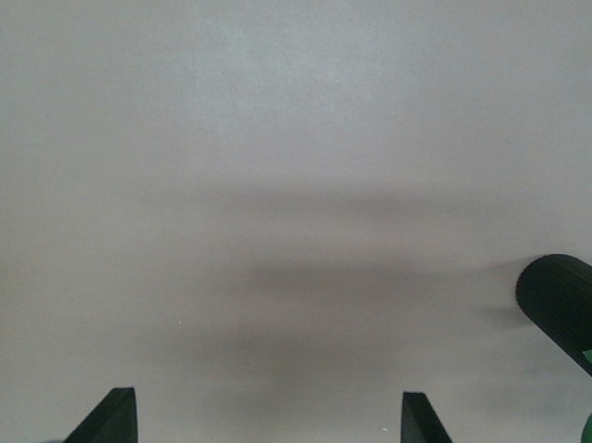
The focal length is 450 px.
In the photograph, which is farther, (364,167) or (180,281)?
(180,281)

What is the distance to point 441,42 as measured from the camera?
0.517 meters

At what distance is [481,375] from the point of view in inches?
23.84

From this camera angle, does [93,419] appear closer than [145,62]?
Yes

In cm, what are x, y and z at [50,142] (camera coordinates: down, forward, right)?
(-9.5, 55.2, -29.7)

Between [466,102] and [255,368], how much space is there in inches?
17.13

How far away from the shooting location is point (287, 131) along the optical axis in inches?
21.36

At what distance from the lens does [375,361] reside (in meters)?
0.605

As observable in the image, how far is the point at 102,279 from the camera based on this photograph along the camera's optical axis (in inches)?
23.15

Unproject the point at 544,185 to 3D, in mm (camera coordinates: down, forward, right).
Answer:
(-44, 549, 306)

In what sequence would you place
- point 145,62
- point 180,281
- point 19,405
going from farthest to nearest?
1. point 19,405
2. point 180,281
3. point 145,62

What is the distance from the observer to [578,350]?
0.437 m

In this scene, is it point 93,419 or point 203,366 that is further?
point 203,366

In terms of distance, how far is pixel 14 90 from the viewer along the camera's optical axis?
540 mm

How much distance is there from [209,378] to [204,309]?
0.102 metres

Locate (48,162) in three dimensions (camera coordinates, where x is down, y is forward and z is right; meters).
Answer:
(-0.072, 0.557, -0.303)

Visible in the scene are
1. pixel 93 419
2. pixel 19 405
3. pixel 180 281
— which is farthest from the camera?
pixel 19 405

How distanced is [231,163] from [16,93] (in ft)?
0.871

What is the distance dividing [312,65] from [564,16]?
0.948ft

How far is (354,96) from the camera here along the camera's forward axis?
532mm

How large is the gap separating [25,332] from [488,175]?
63.9 centimetres

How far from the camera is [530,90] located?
525mm

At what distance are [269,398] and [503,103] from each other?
1.595 ft
